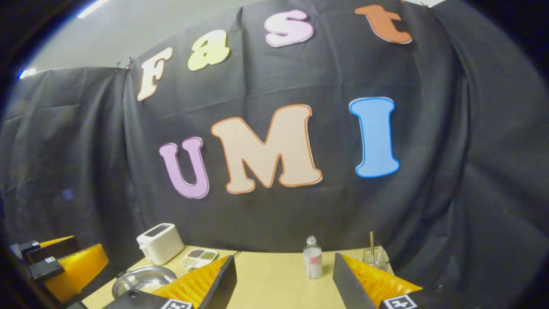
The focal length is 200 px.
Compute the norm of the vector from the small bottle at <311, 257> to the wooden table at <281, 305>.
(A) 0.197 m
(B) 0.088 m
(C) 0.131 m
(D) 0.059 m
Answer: (A)
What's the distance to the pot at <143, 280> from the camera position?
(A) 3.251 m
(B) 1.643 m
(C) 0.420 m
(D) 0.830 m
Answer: (C)
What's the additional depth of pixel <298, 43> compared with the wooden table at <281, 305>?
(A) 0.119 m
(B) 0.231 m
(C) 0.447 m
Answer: (B)
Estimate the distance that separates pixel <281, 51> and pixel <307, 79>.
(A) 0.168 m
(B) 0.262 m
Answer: (A)
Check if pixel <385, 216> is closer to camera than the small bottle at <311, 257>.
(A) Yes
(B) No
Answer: (B)
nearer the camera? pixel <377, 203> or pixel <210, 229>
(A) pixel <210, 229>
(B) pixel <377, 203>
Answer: (B)
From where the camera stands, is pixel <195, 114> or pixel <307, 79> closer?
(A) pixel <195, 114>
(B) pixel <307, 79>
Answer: (B)
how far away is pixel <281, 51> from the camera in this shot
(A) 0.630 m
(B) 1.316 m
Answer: (A)
